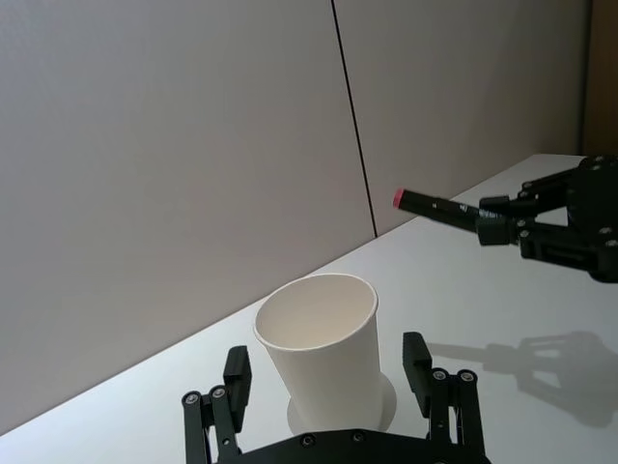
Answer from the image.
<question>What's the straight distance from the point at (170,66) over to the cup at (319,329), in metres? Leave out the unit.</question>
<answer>0.300</answer>
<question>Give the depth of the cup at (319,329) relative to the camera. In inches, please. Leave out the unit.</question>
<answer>12.0</answer>
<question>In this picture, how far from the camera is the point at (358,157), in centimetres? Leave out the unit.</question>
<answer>54.4</answer>
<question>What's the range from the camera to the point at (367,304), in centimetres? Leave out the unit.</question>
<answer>27.1</answer>
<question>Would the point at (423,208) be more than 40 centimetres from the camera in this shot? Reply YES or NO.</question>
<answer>NO.</answer>
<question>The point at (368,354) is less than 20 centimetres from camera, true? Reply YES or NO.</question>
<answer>NO.</answer>
